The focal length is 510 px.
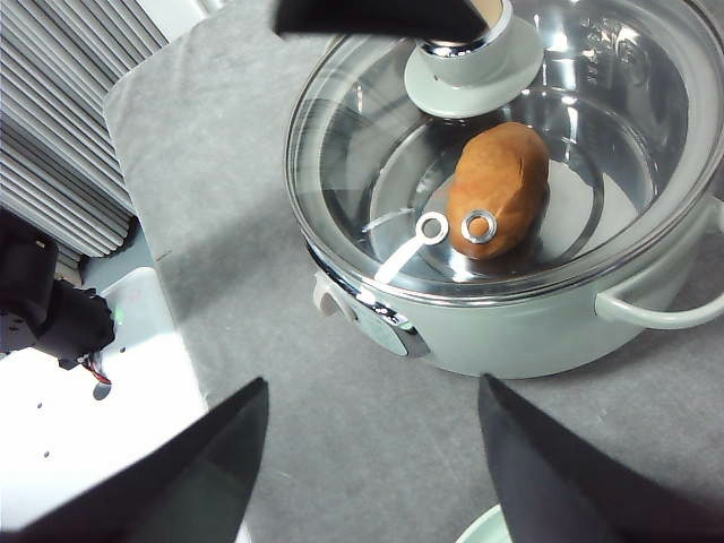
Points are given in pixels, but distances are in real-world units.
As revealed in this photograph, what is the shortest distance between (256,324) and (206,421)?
0.347 m

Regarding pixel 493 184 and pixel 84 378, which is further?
pixel 84 378

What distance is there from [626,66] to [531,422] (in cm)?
28.5

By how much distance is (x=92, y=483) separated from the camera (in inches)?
16.51

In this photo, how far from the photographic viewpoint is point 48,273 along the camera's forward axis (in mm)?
408

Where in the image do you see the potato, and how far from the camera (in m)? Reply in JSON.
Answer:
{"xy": [500, 187], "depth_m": 0.300}

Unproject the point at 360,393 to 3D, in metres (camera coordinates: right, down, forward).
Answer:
(-0.009, 0.092, 0.380)

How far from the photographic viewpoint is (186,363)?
1.457 ft

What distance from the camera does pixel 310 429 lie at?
38.0 cm

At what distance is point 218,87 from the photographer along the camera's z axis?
0.612 meters

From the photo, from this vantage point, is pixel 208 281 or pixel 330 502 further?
pixel 208 281

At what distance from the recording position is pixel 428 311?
0.255 metres

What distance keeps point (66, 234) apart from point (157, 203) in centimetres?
132.5

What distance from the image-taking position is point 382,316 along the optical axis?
0.280 meters

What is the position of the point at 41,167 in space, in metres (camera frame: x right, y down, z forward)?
(-0.948, -0.293, 1.474)

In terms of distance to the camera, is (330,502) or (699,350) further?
(330,502)

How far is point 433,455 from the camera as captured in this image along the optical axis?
34.4 cm

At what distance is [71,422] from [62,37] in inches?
46.36
